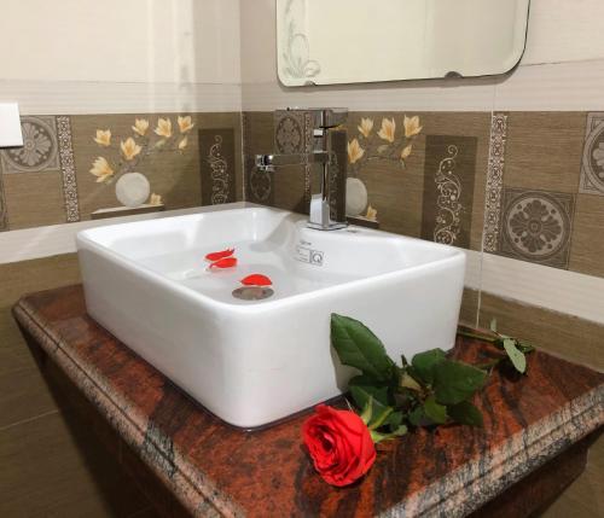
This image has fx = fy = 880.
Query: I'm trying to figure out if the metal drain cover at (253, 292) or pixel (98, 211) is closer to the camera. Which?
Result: The metal drain cover at (253, 292).
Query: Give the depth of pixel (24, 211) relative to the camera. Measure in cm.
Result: Approx. 150.7 cm.
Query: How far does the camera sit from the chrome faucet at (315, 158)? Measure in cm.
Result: Approx. 143.0 cm.
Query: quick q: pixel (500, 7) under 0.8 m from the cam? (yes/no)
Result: No.
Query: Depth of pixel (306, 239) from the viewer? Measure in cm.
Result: Approx. 147.0 cm.
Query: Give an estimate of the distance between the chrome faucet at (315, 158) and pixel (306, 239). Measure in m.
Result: Approx. 0.138 m.
